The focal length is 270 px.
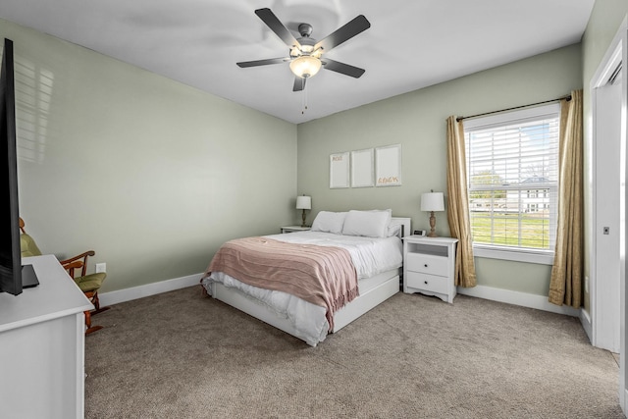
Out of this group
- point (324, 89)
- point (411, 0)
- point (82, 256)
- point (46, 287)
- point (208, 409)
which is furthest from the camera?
point (324, 89)

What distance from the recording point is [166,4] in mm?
2221

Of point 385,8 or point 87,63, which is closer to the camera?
point 385,8

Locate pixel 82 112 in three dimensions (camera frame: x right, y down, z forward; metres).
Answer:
(-2.41, -1.01, 2.86)

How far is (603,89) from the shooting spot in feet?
7.11

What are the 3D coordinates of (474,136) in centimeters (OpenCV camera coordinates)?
(200, -90, 342)

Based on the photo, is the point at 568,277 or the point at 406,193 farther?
the point at 406,193

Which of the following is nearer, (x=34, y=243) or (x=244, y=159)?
(x=34, y=243)

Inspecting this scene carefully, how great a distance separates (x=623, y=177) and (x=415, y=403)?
172 cm

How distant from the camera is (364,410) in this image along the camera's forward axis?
1534mm

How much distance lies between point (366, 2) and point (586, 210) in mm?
2684

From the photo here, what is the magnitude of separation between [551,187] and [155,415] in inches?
156

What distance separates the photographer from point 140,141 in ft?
10.8

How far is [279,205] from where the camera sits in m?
5.06

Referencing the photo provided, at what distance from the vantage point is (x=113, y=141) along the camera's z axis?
10.1ft

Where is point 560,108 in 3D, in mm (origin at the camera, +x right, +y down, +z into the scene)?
(2488, -1019, 2768)

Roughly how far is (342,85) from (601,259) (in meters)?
3.16

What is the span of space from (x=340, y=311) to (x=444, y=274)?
144 centimetres

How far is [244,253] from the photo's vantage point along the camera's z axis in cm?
281

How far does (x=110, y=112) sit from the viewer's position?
3041 millimetres

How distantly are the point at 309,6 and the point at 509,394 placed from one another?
307cm

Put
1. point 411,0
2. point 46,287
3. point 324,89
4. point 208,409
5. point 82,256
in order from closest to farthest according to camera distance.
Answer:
1. point 46,287
2. point 208,409
3. point 411,0
4. point 82,256
5. point 324,89

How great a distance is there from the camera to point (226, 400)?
1619mm
